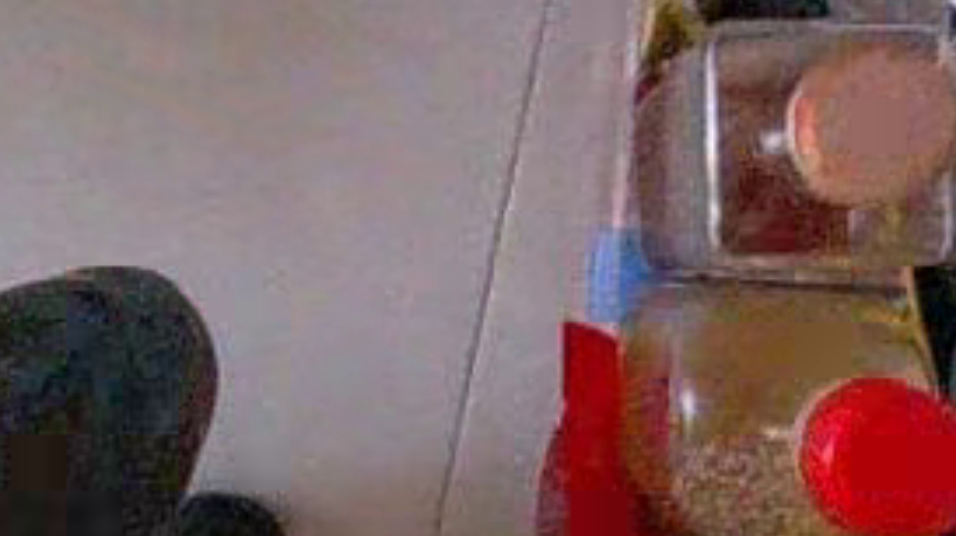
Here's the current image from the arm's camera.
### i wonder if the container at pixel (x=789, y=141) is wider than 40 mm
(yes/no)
Yes.

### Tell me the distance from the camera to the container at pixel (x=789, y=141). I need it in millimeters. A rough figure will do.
351 mm.

